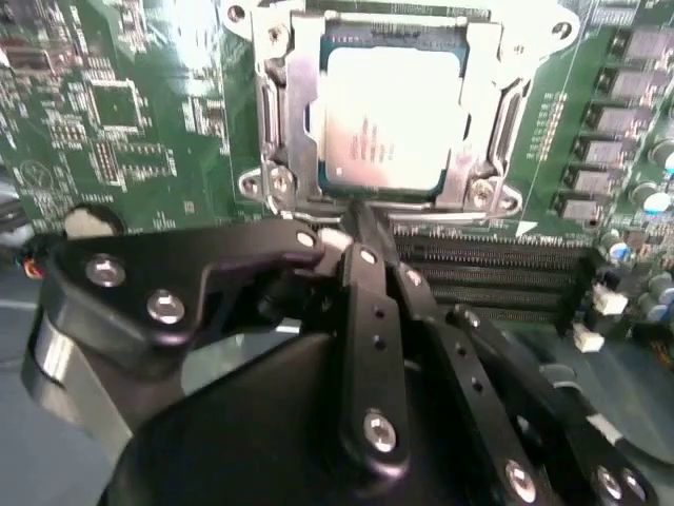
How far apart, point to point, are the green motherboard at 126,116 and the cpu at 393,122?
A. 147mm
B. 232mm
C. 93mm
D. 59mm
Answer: C.
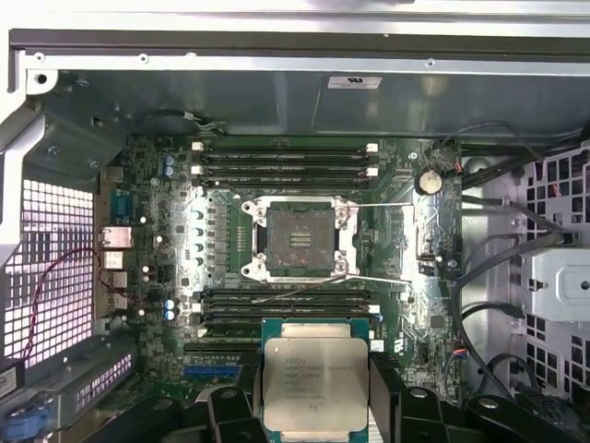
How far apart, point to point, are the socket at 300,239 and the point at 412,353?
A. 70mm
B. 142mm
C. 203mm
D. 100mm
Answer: B.
